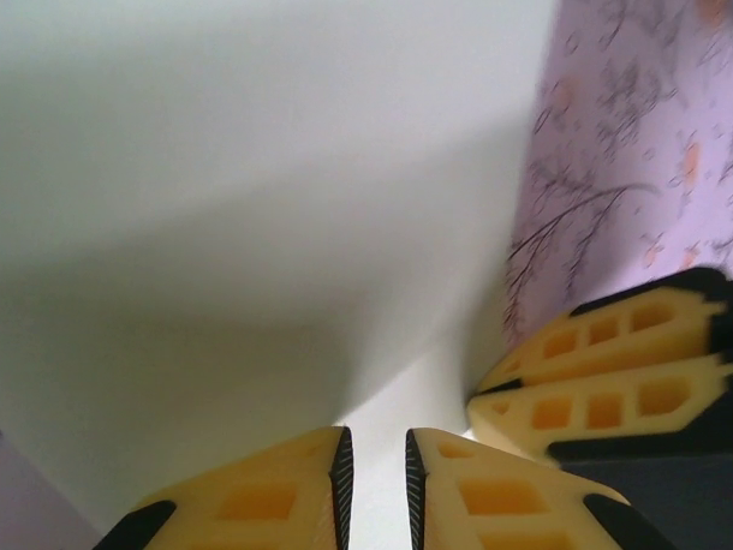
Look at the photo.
What's the depth of pixel (547, 256) in this frame? Roughly is fine.

It's 140 mm away.

Quick check: how far is pixel (642, 234) from pixel (641, 365)? Roughly is fine.

Straight line: 83 mm.

how far away is pixel (496, 233) from the camera in this shot
Roughly is fine.

The camera is 124 mm from pixel (496, 233).

Figure out whether pixel (240, 226) or pixel (642, 234) is nearer the camera.

I'd say pixel (240, 226).

Checking: how far is pixel (240, 226) from pixel (462, 369)? Roughly is fine.

It's about 75 mm.

What is the depth value of pixel (251, 111)? Roughly is fine.

Roughly 79 mm.

